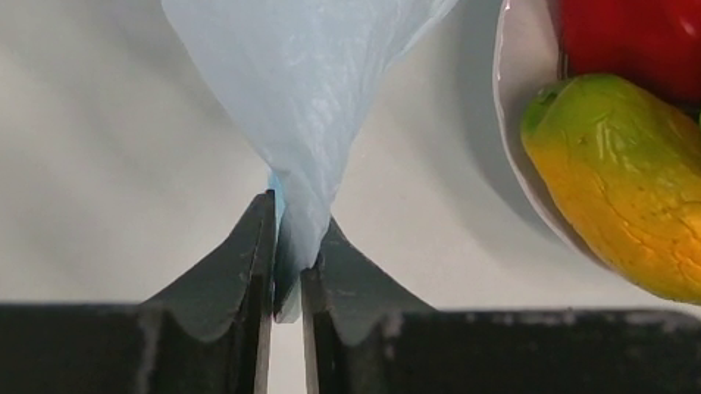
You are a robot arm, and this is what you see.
To keep clear of the yellow-green mango @ (641, 202), which way should the gripper head, right or left, from the camera's view?
(A) right
(B) left
B
Suppose a fan blew on the yellow-green mango @ (641, 202) from the side that faces the centre of the picture. Which way would it get pushed, right or left?
(A) left
(B) right
B
